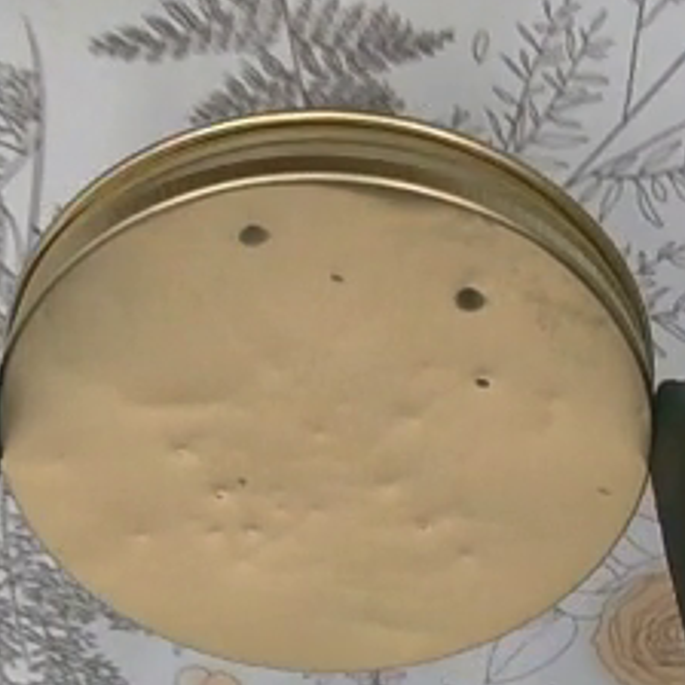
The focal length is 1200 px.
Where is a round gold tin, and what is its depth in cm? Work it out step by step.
Pixel: (328, 356)
Endpoints: (4, 391), (646, 391)
Size in the image = 646 - 4 = 642 px
Physical size: about 7.7 cm
Depth = focal length * physical size / size in the image = 1200 * 7.7 / 642 = 14.4 cm
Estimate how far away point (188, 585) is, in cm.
16.2
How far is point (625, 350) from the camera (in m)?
0.14
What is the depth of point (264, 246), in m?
0.13
